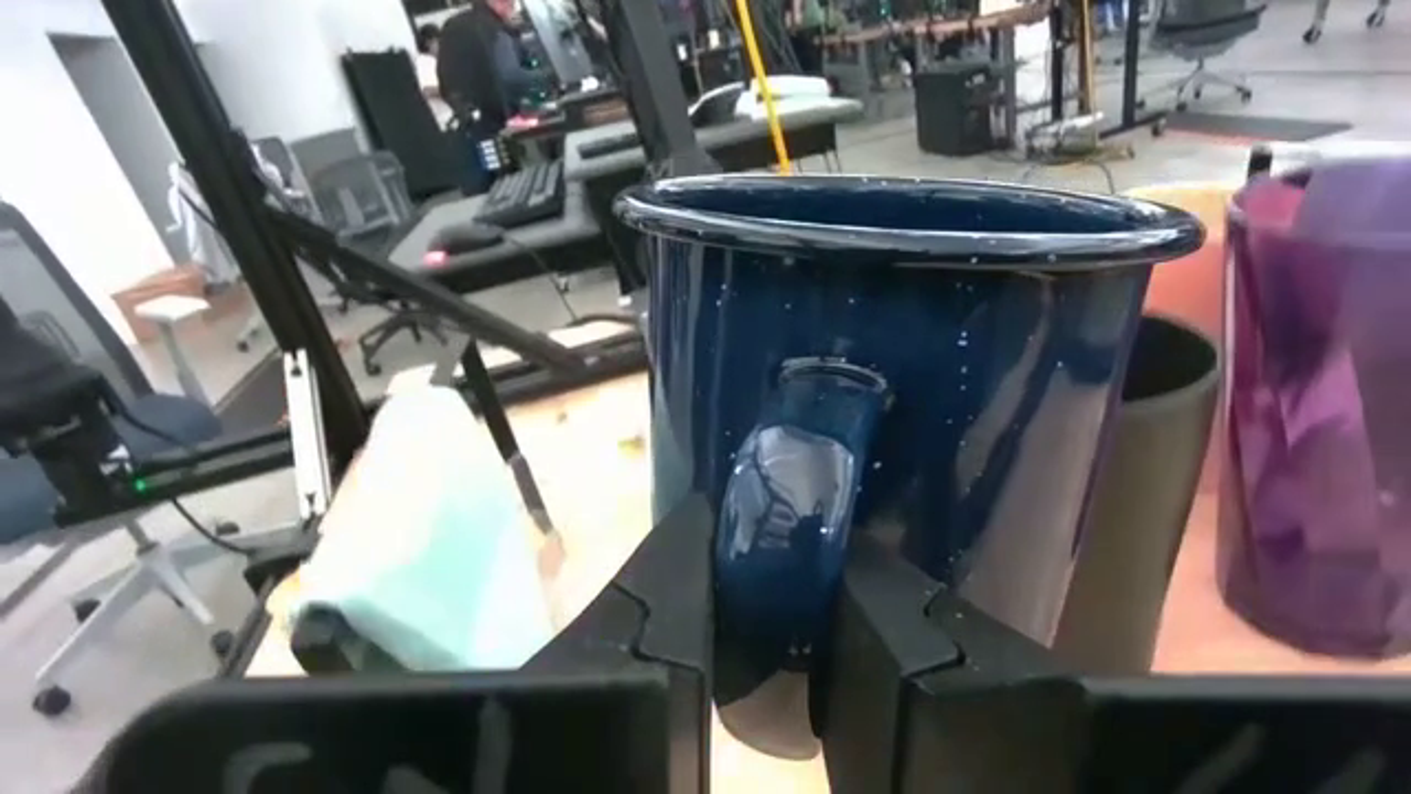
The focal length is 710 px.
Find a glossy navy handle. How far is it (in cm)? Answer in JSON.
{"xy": [801, 455], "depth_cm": 8.5}
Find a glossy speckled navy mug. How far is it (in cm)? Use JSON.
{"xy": [894, 316], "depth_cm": 9.4}
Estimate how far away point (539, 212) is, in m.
1.153
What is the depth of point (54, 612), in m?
2.184
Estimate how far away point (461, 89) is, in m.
3.964
